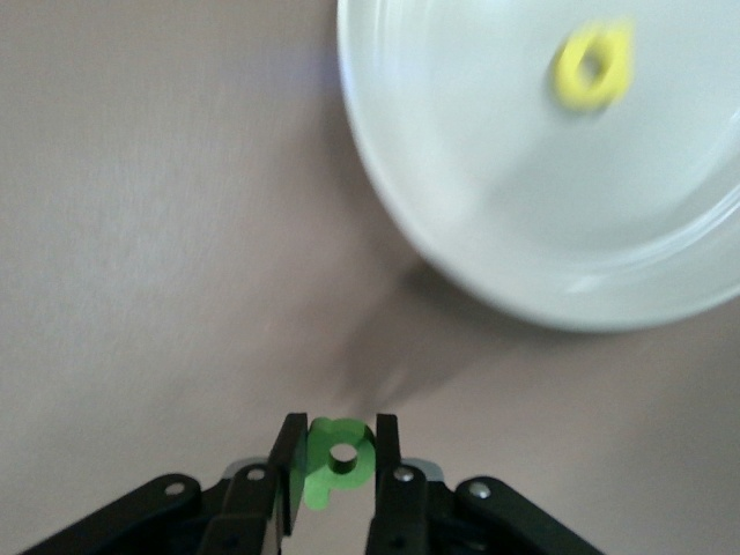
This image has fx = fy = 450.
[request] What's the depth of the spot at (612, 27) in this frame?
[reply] approx. 16 centimeters
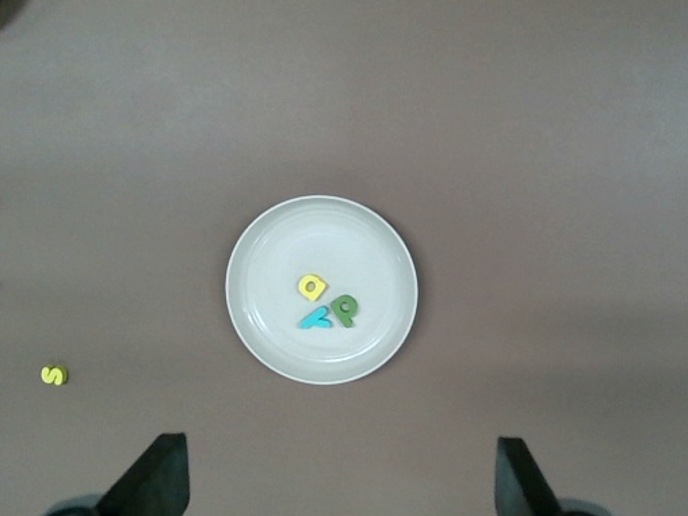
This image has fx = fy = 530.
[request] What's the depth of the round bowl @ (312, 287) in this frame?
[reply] approx. 56 centimeters
